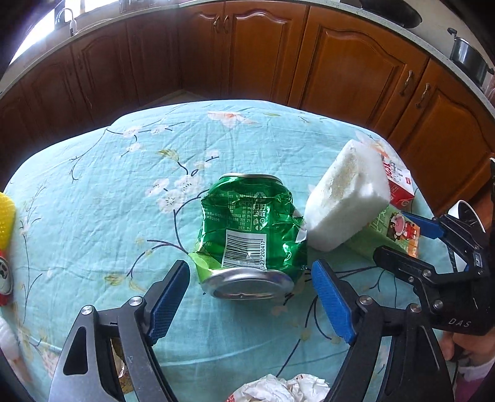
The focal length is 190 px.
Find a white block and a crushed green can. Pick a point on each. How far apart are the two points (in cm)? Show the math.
White block: pixel (349, 196), depth ≈ 9.5 cm
Crushed green can: pixel (250, 250), depth ≈ 12.3 cm
Gap across the image ≈ 6.4 cm
Depth gap = 12.3 − 9.5 = 2.8 cm
Straight-line distance = √(gap across the image² + depth gap²) = √(6.4² + 2.8²) = 7.0 cm
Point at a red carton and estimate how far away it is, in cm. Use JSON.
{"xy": [399, 176], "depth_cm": 17.8}
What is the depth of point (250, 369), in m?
0.098
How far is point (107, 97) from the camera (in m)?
0.767
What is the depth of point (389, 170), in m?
0.182
